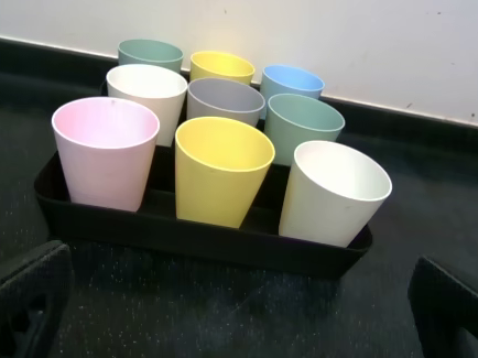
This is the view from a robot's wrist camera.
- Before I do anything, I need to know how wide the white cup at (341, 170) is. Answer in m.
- Maybe 0.065m.
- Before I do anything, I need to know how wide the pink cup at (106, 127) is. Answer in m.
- Maybe 0.066m.
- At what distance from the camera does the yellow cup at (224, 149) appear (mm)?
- 312mm.
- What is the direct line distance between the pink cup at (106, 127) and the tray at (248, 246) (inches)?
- It comes to 6.0in.
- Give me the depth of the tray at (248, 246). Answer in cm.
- 27.9cm from the camera.
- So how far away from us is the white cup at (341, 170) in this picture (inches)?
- 11.4in or so.
